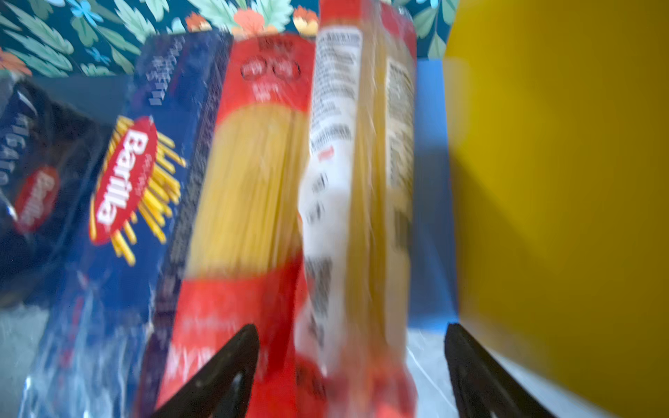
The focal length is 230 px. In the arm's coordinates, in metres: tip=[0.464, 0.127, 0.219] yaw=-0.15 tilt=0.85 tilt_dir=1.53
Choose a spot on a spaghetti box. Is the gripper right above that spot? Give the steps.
Spaghetti box: pixel (98, 366)
Going straight down, the gripper lands at: (346, 334)
Error right in the picture ≈ -0.126 m
Error up in the picture ≈ -0.015 m
Picture right, in the arm's axes = (cos(yaw), sin(yaw)) = (cos(-0.15), sin(-0.15)) = (0.989, -0.149)
Picture up, in the arm's axes = (-sin(yaw), cos(yaw)) = (0.149, 0.989)
Move = error right × picture right + error up × picture up = -0.126 × (0.989, -0.149) + (-0.015) × (0.149, 0.989) = (-0.127, 0.004) m
New position = tip + move = (0.464, 0.127) + (-0.127, 0.004) = (0.337, 0.131) m
Length of the move = √((-0.127)² + 0.004²) = 0.127 m
Lined up (within 0.02 m)? 0.127 ≥ 0.02, so no
